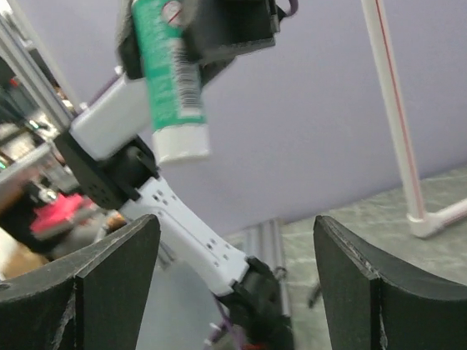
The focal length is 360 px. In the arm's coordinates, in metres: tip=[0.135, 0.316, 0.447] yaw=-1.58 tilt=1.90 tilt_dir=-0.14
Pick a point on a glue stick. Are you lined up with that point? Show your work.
Glue stick: pixel (181, 135)
Going straight down, the gripper lands at: (236, 222)
Error right in the image ≈ -0.002 m
Error up in the image ≈ -0.006 m, ignoring height (the point only appears above the landing spot because of the viewpoint)
Image right, in the arm's axes = (cos(yaw), sin(yaw)) = (cos(-1.58), sin(-1.58)) = (-0.009, -1.000)
Image up, in the arm's axes = (-sin(yaw), cos(yaw)) = (1.000, -0.009)
Move = error right · image right + error up · image up = -0.002 · (-0.009, -1.000) + (-0.006) · (1.000, -0.009) = (-0.006, 0.002) m
Target = tip + move = (0.135, 0.316) + (-0.006, 0.002) = (0.129, 0.318) m
Distance to move = √((-0.006)² + 0.002²) = 0.006 m
Lined up (within 0.02 m)? 0.006 < 0.02, so yes
